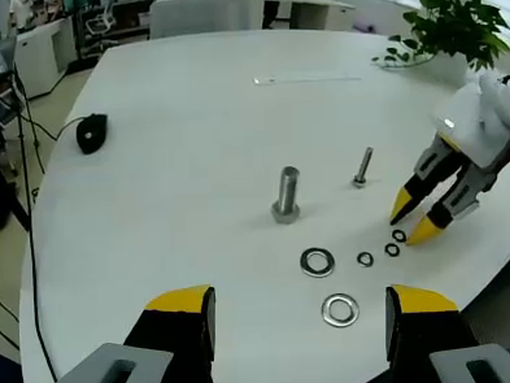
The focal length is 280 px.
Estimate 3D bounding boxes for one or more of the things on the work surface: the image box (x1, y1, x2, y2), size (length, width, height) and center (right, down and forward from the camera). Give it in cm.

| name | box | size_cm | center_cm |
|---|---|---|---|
| large silver bolt | [271, 166, 300, 225] | [2.7, 1.8, 6.6] | [3.5, 0.8, 30.0] |

